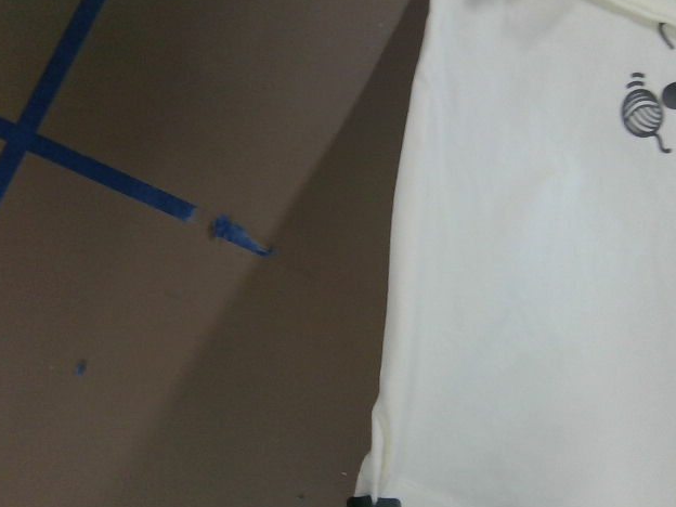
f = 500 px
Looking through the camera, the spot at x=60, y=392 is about 268 mm away.
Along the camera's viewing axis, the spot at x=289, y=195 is 293 mm out.
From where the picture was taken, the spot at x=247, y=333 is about 288 mm away.
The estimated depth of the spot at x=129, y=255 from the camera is 275 mm.
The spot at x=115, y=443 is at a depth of 274 mm.
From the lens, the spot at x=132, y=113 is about 276 mm away.
